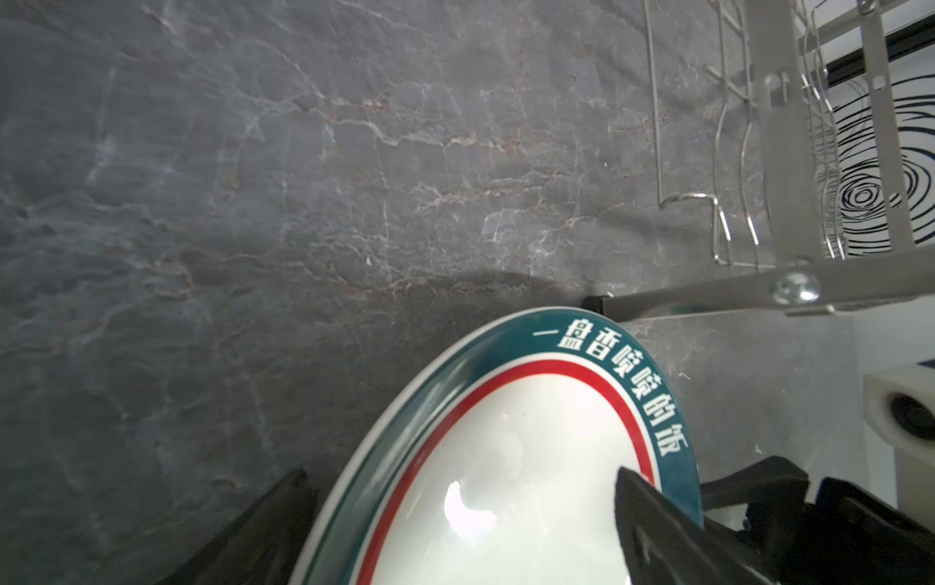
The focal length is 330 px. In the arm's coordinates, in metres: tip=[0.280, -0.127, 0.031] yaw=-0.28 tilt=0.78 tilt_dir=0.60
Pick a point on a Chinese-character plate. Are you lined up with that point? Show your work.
Chinese-character plate: pixel (472, 494)
Spot straight below the gripper: (438, 468)
Offset right in the picture ≈ 0.015 m
Offset up in the picture ≈ -0.012 m
Picture right, in the arm's axes = (cos(yaw), sin(yaw)) = (cos(-0.28), sin(-0.28)) = (0.961, -0.276)
Picture up, in the arm's axes = (-sin(yaw), cos(yaw)) = (0.276, 0.961)
Move = offset right × picture right + offset up × picture up = 0.015 × (0.961, -0.276) + (-0.012) × (0.276, 0.961) = (0.011, -0.016) m
Goal = tip + move = (0.280, -0.127) + (0.011, -0.016) = (0.291, -0.143) m
Length of the move = √(0.011² + (-0.016)²) = 0.019 m
Lined up (within 0.02 m)? 0.019 < 0.02, so yes
